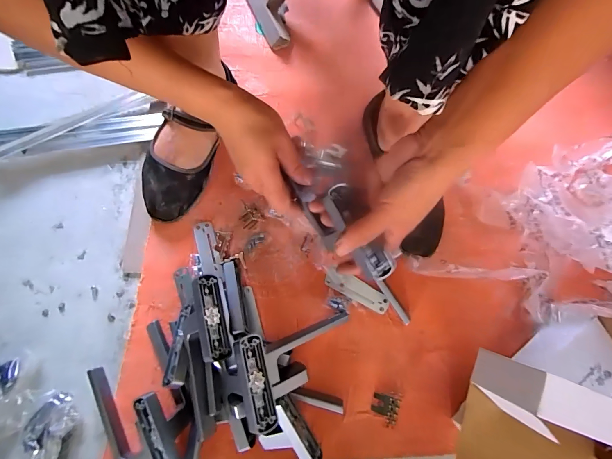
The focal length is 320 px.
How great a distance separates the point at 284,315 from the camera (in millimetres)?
456

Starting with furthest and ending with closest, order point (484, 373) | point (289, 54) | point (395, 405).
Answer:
point (289, 54) → point (395, 405) → point (484, 373)

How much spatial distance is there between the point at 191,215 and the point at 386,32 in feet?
1.137

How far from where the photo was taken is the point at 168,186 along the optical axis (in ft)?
1.520

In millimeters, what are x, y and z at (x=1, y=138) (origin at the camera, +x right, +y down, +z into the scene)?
(-477, -143, 508)

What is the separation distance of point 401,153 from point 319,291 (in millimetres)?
242

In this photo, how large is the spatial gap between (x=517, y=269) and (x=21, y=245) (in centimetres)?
71.0

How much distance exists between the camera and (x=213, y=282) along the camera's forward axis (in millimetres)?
398

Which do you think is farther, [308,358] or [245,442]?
[308,358]

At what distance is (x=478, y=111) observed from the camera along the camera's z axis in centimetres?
25.2

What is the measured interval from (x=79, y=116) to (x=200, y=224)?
28.4 cm

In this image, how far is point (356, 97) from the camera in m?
0.551

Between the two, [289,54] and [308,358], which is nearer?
[308,358]

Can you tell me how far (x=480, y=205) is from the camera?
19.47 inches

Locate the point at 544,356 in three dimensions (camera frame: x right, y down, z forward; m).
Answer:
(0.306, 0.163, 0.417)

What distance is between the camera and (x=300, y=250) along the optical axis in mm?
478

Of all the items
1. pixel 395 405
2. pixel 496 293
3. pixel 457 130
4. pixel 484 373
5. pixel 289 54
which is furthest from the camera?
pixel 289 54

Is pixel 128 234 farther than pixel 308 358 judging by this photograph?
Yes

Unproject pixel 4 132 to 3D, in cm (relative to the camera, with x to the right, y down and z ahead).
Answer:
(-47.5, -15.2, 51.1)

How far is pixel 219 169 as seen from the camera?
499 millimetres

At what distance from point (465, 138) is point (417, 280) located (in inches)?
10.25

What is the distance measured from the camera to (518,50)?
0.236 meters

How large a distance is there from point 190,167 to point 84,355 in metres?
0.294
